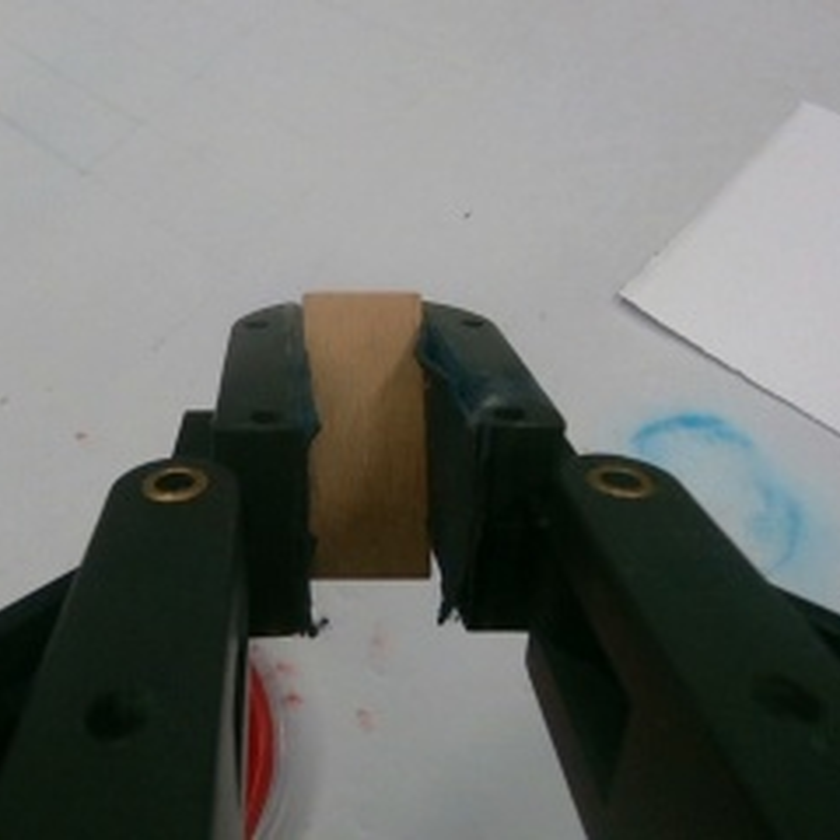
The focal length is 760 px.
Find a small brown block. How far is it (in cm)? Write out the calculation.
Location: (365, 428)
Edges: (361, 290), (371, 577)
Apparent size = sqrt((371 - 361)**2 + (577 - 290)**2) = 287 px
True size ~ 3.9 cm
Distance from the camera = focal length * true size / apparent size = 760 * 3.9 / 287 = 10.3 cm
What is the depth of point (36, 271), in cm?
26.5
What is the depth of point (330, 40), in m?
0.29
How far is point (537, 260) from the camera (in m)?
0.24
